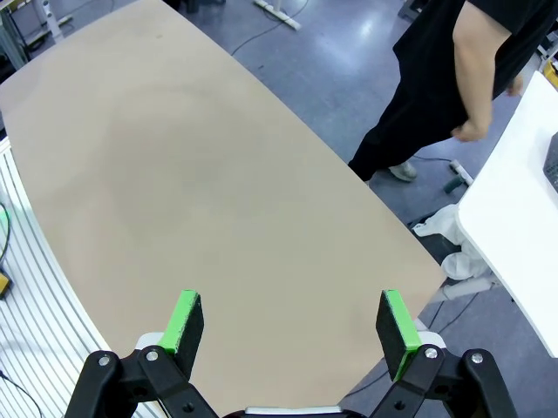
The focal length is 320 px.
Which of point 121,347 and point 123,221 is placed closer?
point 121,347

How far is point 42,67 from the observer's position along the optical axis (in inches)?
25.87

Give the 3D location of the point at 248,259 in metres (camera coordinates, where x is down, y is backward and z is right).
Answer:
(0.079, -0.567, -0.060)

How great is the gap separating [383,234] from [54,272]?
2.201 ft

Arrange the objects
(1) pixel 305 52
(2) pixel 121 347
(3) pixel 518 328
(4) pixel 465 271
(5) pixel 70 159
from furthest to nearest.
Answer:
(1) pixel 305 52 > (3) pixel 518 328 > (4) pixel 465 271 > (5) pixel 70 159 > (2) pixel 121 347

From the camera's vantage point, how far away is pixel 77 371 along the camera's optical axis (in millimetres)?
449

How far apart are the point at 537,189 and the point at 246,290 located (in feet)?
3.043

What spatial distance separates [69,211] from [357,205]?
1.957ft

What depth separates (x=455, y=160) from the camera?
6.088 ft

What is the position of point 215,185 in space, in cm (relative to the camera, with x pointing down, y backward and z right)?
(-6.2, -60.7, -12.8)

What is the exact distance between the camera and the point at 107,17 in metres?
0.751

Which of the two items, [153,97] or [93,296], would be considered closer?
[93,296]

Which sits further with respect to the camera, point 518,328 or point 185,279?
point 518,328

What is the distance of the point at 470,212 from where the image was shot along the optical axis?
0.685 metres

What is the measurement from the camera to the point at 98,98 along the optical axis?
0.641m

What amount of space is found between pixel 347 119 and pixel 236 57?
2.763 feet

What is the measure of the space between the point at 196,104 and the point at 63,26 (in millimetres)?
2508

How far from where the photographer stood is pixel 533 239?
2.279 ft

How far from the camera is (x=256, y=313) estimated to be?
53.6cm

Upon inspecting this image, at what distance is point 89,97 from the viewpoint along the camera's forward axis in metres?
0.640

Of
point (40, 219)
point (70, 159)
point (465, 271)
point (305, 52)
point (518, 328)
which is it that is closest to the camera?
point (40, 219)

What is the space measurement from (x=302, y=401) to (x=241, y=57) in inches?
78.95

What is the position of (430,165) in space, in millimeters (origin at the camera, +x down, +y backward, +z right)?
(-325, -1820, 940)
